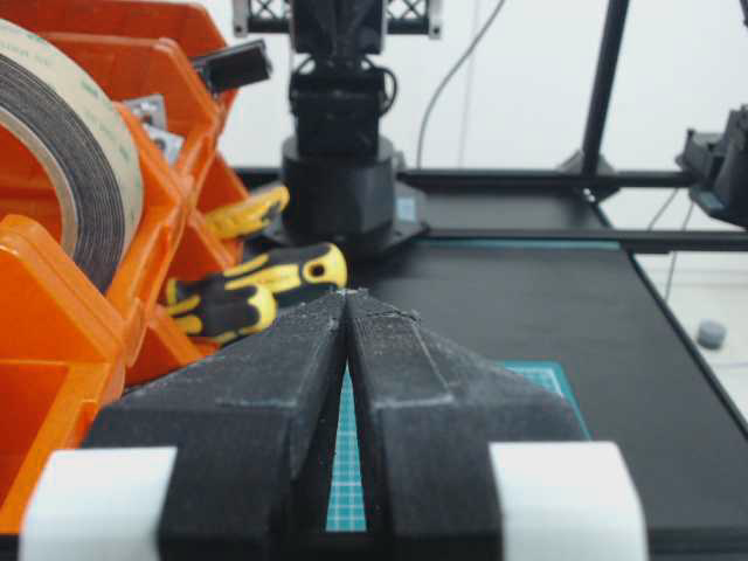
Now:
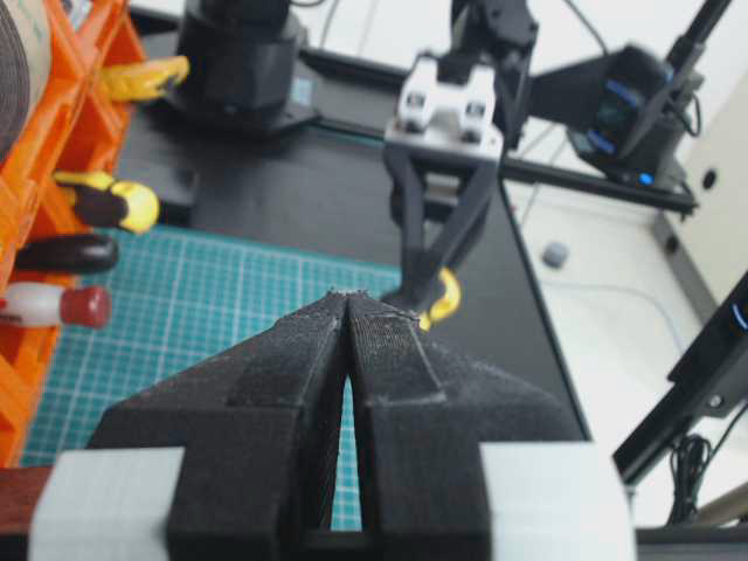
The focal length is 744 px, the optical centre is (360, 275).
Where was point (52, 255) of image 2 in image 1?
hidden
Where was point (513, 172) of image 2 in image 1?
[643, 244]
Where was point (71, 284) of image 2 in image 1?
hidden
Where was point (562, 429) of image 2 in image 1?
on the gripper
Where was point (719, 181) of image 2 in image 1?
out of view
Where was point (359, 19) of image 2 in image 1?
[452, 143]
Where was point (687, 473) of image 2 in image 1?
out of view
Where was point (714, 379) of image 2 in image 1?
out of view
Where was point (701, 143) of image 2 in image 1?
out of view
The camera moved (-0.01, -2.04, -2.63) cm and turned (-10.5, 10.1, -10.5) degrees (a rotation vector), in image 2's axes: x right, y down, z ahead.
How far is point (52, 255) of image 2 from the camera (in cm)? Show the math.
Same point in image 1: hidden, so can't triangulate
Depth by eye ~ 33.4 cm
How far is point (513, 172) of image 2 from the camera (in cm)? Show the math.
Same point in image 1: (643, 244)
Lens distortion: small
Corrected for the turn = (643, 244) rotated by (10.5, -10.1, 10.5) degrees = (518, 150)
Disparity in y = 150 - 172 = -22 px
Pixels from centre = 150 - 275 = -125 px
Depth = (focal length * move down - pixels from centre * move ahead) / disparity = (744 * (-2.04) - (-125) * (-2.63)) / (-22) = (-1517.76 - 328.75) / (-22) = -1846.51 / (-22) = 83.9 cm
